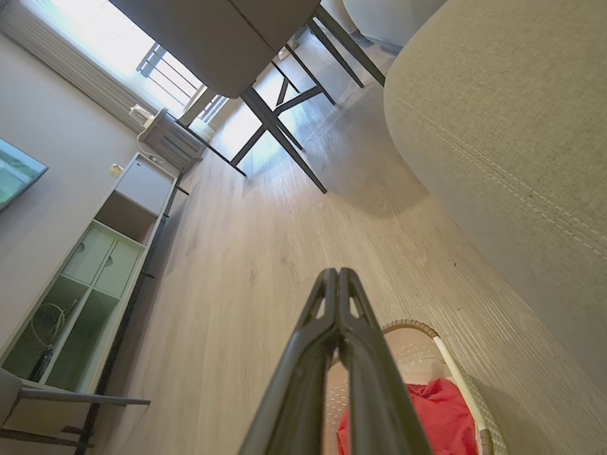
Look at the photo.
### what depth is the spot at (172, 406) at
43.2in

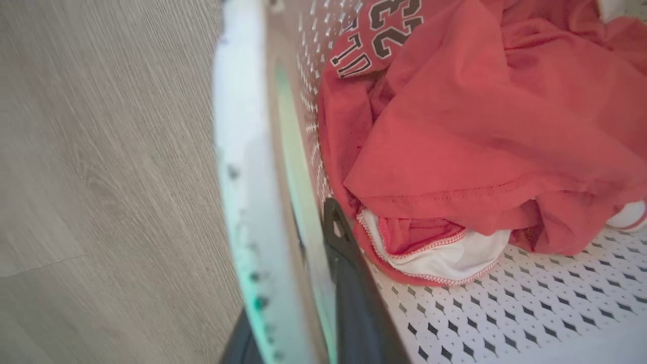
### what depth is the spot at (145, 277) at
12.8in

